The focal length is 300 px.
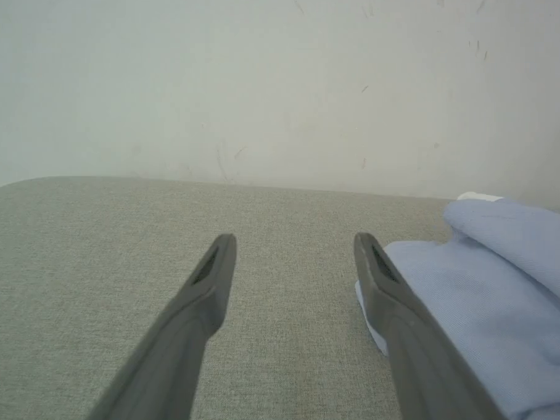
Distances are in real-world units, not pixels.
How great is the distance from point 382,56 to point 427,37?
2.78 inches

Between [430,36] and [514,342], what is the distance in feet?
1.444

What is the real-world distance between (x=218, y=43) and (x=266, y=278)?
371 mm

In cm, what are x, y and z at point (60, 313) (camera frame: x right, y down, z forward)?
(-16.5, 7.8, 24.2)

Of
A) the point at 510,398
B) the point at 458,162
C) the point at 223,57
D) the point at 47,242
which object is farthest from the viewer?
the point at 458,162

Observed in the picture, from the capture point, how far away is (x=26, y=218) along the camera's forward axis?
0.351m

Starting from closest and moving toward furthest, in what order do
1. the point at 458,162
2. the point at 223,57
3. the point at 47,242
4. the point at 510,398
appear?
the point at 510,398
the point at 47,242
the point at 223,57
the point at 458,162

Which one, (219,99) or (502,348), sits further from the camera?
(219,99)

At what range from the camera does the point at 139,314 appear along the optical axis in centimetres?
24.2

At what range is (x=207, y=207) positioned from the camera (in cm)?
38.0

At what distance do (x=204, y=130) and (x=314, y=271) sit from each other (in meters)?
0.363

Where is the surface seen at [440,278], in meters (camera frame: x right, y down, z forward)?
(0.111, 0.048, 0.206)

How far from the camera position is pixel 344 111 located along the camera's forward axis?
20.03 inches

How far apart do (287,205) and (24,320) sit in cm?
26.7

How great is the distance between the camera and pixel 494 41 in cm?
43.1

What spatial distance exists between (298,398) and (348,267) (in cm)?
12.6

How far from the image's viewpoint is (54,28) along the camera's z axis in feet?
1.499

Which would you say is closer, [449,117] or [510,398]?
[510,398]

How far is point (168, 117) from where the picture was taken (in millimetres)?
531

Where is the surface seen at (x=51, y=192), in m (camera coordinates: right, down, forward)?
(-0.289, -0.022, 0.405)

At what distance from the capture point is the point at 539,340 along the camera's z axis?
16.9 centimetres

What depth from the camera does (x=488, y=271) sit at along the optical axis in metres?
0.197

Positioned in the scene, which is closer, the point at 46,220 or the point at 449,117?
the point at 46,220
